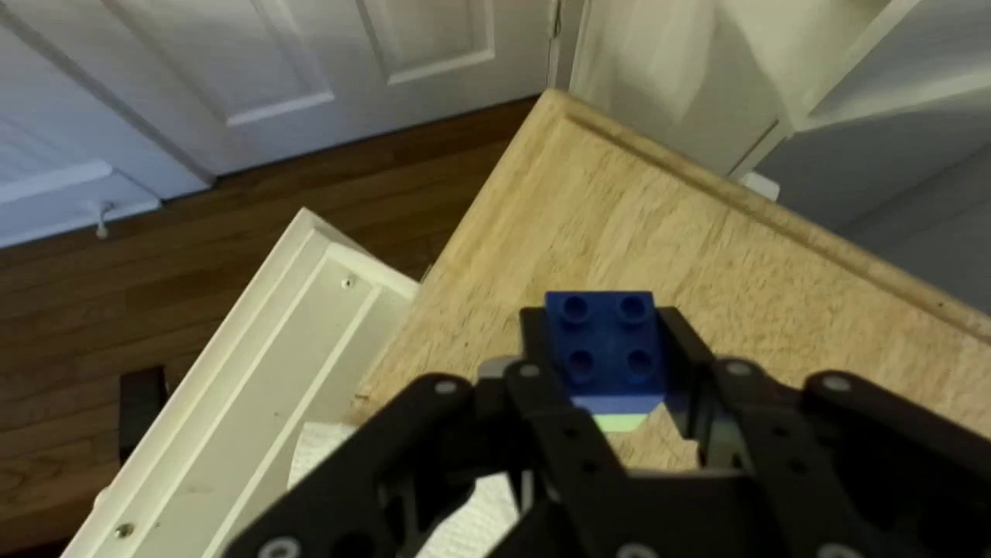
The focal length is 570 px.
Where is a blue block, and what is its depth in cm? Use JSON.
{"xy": [607, 353], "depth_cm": 15.4}
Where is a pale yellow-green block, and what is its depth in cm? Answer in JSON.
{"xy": [621, 421], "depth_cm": 16.4}
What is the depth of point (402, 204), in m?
1.139
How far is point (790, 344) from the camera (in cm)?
25.8
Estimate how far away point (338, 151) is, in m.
1.148
